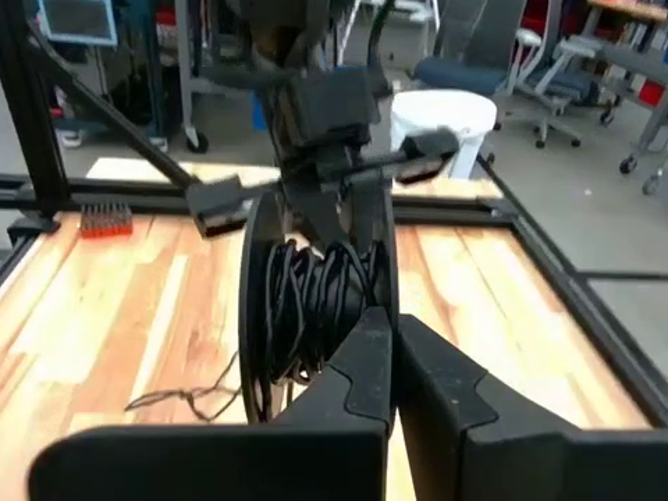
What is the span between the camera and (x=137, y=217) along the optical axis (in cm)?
67.9

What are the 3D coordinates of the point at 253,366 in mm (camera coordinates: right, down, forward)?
(-20, 29, 113)

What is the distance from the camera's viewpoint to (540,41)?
248.8 cm

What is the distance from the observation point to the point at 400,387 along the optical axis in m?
0.09

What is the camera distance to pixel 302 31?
0.858 feet

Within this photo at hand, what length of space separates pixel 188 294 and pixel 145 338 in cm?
8.1

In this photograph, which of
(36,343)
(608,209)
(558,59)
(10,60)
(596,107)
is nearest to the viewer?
(36,343)

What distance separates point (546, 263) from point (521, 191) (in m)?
2.16

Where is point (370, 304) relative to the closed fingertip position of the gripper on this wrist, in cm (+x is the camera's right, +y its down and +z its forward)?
(-0.5, -0.5, 1.0)

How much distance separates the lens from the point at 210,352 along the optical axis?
490 millimetres

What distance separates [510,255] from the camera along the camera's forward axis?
0.70m

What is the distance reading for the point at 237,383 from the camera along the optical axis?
1.516 feet

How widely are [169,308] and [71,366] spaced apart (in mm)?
116

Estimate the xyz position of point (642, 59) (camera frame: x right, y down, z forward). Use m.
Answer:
(2.107, -1.308, 2.975)

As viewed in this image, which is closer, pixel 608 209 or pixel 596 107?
pixel 608 209

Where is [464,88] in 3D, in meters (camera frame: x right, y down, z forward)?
(0.732, -0.910, 2.499)

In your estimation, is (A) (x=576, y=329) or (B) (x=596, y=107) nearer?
(A) (x=576, y=329)

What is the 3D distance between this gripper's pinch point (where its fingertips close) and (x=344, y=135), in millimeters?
175

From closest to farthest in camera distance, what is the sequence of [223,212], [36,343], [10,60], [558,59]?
[223,212] < [36,343] < [10,60] < [558,59]

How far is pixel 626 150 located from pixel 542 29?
1.14 metres

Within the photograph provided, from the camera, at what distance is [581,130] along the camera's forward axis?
3.66 meters

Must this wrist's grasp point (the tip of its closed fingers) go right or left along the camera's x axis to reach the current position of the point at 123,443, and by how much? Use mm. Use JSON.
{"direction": "left", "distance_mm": 31}

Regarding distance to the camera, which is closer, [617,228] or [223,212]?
[223,212]

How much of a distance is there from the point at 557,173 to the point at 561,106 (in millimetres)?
699

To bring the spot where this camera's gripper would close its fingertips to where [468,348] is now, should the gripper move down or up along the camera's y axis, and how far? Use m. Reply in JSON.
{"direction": "down", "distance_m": 0.098}

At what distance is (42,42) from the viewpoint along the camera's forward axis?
1.806 feet

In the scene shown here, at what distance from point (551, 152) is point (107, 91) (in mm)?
2890
